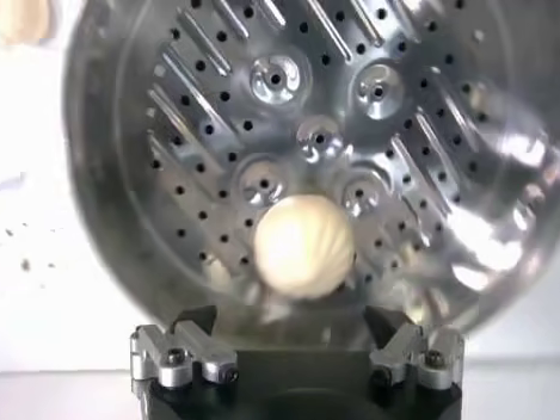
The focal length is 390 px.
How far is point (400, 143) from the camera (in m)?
0.285
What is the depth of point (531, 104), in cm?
26.0
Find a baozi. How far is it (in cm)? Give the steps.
Position in the image: (305, 246)
Edges: (304, 195), (304, 297)
Span in the image = 297 - 195 = 102 px
Actual span ≈ 7.1 cm
Distance from the camera = focal length * actual span / span in the image = 390 * 7.1 / 102 = 27.1 cm
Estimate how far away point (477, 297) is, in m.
0.251
